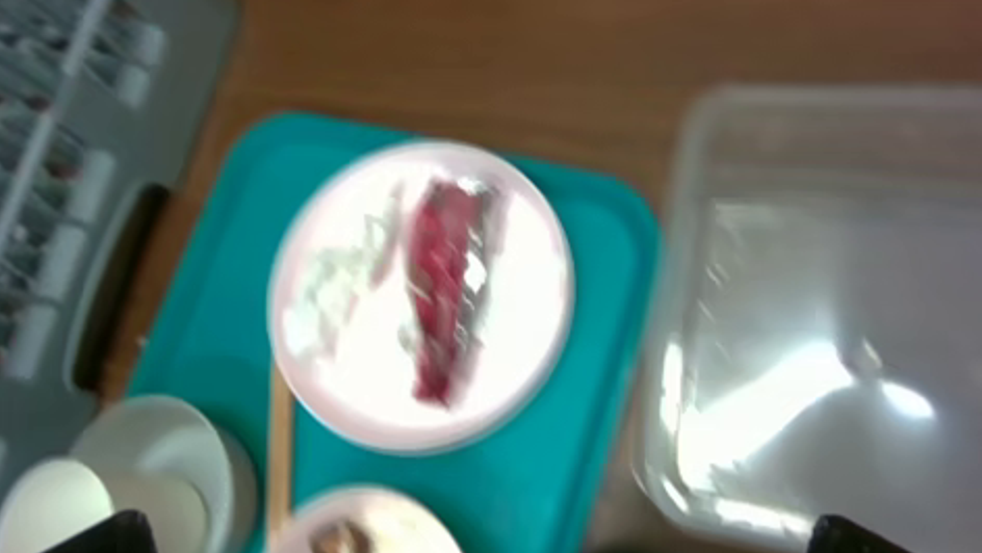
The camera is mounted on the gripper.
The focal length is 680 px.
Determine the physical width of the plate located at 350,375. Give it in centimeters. Side to side, the width of the plate located at 350,375 is about 18.5 cm.
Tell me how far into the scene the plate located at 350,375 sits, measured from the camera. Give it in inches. The estimated depth of the plate located at 350,375 from the camera is 16.2 in.
